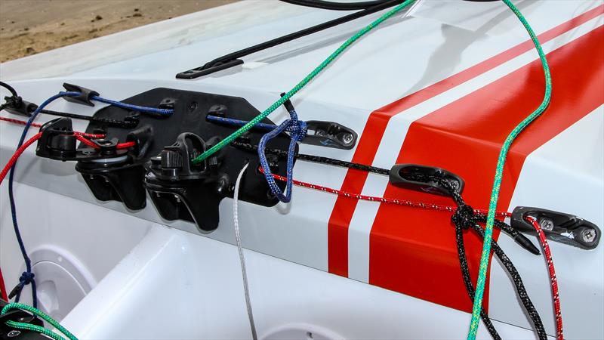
What does the blue rope knot @ (295,137) measure across?
A. 1.9 cm B. 4.0 cm C. 8.3 cm D. 17.1 cm
=> B.
What is the real-world size of the blue rope knot @ (295,137) at its longest?
A. 9.4 cm B. 4.5 cm
=> A.
Would you mind estimating how wide the rope cleat jaws @ (557,227) is?
A. 0.9 cm B. 2.8 cm C. 4.8 cm D. 1.6 cm
=> B.
To grasp the black braided line @ (314,159), what opening width is needed?
=> 0.5 cm
Set the gripper width for the red rope @ (382,199): how wide is it?
=> 0.5 cm
Which one is more distant from the lens: the black rope @ (95,119) or the blue rope knot @ (295,137)?
A. the blue rope knot B. the black rope
=> B.
At what distance from the camera does the red rope @ (382,199) appear?
A. 51.1 cm B. 85.8 cm
=> B.
I'd like to know which is nearer the camera: the rope cleat jaws @ (557,227) or the blue rope @ (28,263).
A. the blue rope B. the rope cleat jaws
=> B.
